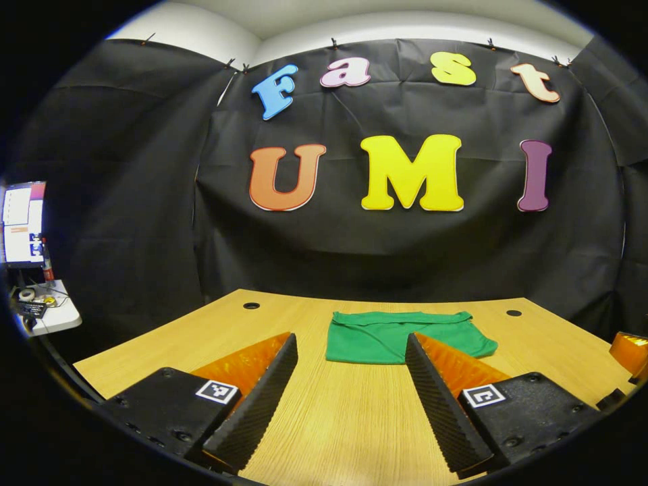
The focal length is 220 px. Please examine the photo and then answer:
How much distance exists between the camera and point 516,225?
0.524 metres

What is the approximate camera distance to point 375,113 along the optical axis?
2.097ft

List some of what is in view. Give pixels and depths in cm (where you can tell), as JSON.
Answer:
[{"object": "green shirt", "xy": [401, 335], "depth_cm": 41.7}, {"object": "monitor", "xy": [21, 223]}, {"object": "wooden table", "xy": [337, 418]}, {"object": "small cluttered white table", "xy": [46, 314]}]

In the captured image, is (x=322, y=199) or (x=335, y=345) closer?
(x=335, y=345)

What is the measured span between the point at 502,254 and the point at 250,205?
0.956 m

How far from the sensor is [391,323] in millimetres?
472

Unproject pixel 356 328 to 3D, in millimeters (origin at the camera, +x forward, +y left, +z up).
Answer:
(463, -72, -226)

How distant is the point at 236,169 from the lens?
817 mm

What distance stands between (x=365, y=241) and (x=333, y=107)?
60.5 cm

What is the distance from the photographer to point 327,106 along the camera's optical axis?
0.696m

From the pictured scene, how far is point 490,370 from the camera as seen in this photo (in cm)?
6.3

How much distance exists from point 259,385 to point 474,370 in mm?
100

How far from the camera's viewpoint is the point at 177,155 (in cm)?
73.1

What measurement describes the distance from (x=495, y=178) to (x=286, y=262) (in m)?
0.814

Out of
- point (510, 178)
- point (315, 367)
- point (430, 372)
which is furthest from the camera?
point (510, 178)

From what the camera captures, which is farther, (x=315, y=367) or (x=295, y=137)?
(x=295, y=137)

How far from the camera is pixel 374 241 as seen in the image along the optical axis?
673 mm

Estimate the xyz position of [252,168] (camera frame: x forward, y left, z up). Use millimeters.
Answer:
(804, 300, 342)
